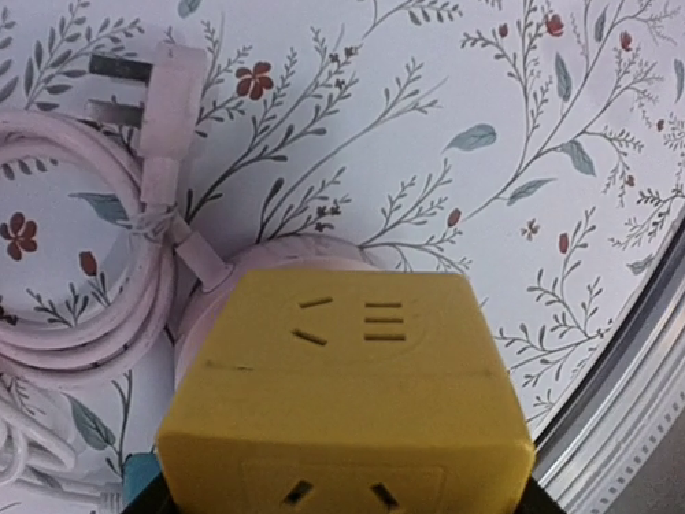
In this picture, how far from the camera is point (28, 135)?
0.136 m.
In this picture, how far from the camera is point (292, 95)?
0.162 m.
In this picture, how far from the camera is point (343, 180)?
0.177 m.
